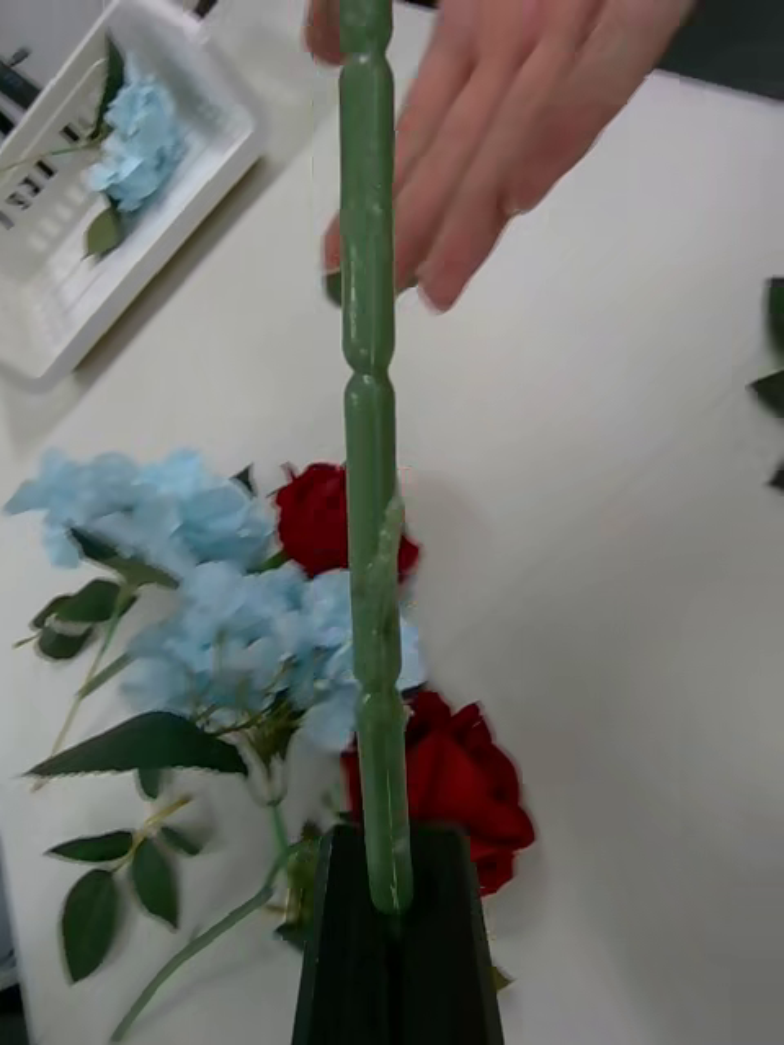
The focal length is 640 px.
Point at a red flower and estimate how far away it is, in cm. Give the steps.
Position in the image: (448, 768)
Opposite edges: (410, 703), (512, 872)
Size in the image = sqrt((512 - 410)**2 + (872 - 703)**2) = 197 px
Real size ~ 8.7 cm
Depth = focal length * real size / size in the image = 640 * 8.7 / 197 = 28.3 cm
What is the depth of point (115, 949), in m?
0.400
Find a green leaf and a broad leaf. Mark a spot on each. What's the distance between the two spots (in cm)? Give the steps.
Green leaf: pixel (89, 923), depth ~ 40.0 cm
Broad leaf: pixel (154, 879), depth ~ 39.4 cm
Offset across the image ~ 5.3 cm
Depth offset = 40.0 - 39.4 = 0.6 cm
Distance = sqrt(offset across the image**2 + depth offset**2) = sqrt(5.3**2 + 0.6**2) = 5.3 cm
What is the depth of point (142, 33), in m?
0.687
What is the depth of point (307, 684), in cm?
29.0
